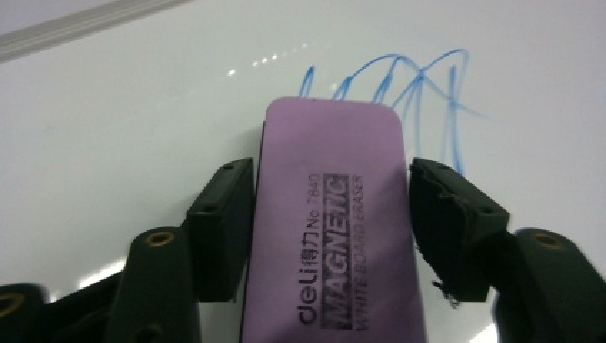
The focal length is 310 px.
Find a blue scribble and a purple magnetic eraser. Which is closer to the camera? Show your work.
Blue scribble: pixel (406, 103), depth ≈ 15.5 cm
Purple magnetic eraser: pixel (333, 283), depth ≈ 7.7 cm
Depths: 7.7 < 15.5
Closer to the camera: purple magnetic eraser
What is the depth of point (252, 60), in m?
0.16
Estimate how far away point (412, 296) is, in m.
0.08
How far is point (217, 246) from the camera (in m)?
0.07
